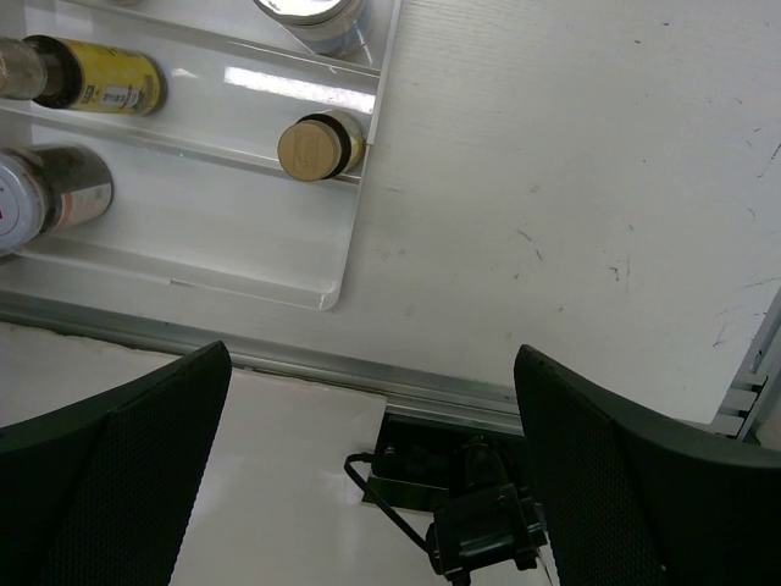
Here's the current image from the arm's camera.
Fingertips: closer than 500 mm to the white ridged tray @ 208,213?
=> Yes
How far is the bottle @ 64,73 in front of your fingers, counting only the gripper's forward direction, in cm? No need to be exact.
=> The bottle @ 64,73 is 17 cm ahead.
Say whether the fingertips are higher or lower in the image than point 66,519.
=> In the image, the fingertips appear higher than point 66,519.
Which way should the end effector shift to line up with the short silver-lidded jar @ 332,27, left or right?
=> The short silver-lidded jar @ 332,27? left.
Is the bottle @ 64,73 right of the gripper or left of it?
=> Easy: left.
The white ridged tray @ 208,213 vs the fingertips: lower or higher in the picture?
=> The white ridged tray @ 208,213 is higher in the picture.
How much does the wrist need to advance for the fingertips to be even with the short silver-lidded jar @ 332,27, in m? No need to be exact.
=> 0.18 m.
